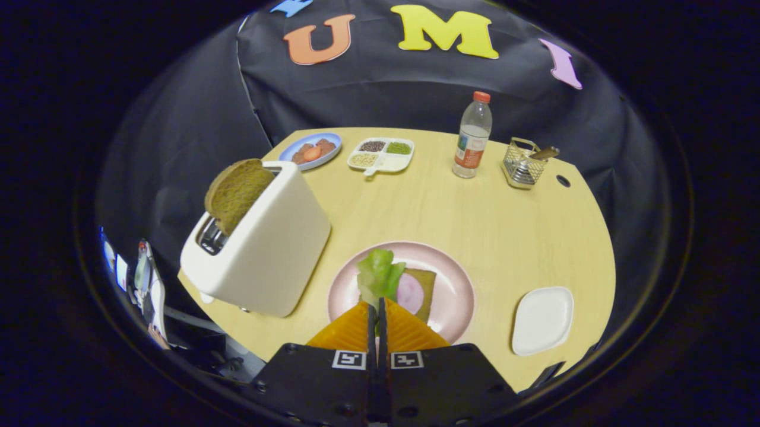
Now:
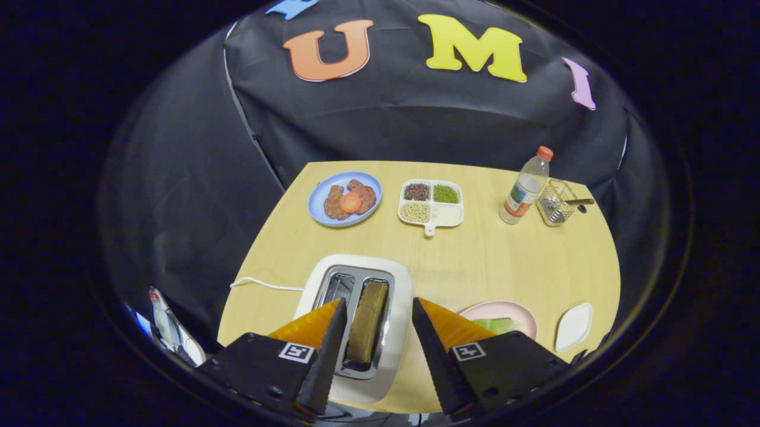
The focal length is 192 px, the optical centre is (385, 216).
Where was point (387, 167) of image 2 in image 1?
[357, 131]
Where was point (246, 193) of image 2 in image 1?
[242, 157]
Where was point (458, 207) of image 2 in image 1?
[405, 157]
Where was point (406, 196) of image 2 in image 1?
[361, 148]
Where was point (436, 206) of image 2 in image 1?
[385, 156]
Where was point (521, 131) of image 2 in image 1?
[497, 104]
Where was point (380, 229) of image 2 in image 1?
[328, 173]
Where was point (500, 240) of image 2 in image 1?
[446, 190]
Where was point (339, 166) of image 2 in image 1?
[319, 132]
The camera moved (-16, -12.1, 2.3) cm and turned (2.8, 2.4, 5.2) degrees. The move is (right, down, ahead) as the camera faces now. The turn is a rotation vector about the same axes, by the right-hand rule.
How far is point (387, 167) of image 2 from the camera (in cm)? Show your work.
Match in image 1: (357, 131)
Lens distortion: too large to triangulate
Depth ≈ 60.7 cm
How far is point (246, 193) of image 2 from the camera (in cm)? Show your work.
Match in image 1: (242, 157)
Lens distortion: too large to triangulate
Depth ≈ 66.8 cm
